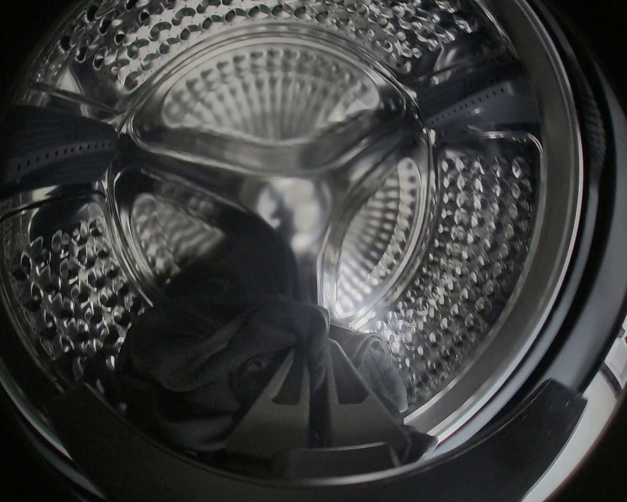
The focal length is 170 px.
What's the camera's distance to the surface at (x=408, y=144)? ~19.6 cm
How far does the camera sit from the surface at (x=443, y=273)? ~21.6 cm
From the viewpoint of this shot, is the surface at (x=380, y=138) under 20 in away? yes
